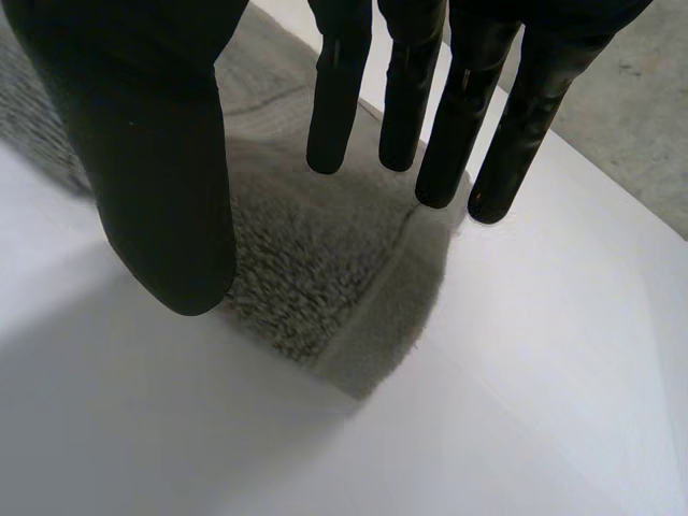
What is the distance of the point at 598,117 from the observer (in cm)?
57.1

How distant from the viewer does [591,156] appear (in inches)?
23.39

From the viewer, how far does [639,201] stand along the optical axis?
0.579 metres

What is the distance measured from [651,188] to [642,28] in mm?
205

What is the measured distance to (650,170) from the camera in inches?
22.40

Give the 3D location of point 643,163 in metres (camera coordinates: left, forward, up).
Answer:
(-0.412, 0.569, 0.123)

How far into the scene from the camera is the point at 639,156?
0.568 meters

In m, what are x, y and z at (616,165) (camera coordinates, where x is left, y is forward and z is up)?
(-0.385, 0.585, 0.125)

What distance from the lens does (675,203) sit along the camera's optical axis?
57.1cm

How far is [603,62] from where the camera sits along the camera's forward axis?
543 millimetres

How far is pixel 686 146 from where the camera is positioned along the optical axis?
54.0 centimetres

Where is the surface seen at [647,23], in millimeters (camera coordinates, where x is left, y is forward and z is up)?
(-371, 507, 280)

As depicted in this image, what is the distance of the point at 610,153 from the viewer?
58.2cm
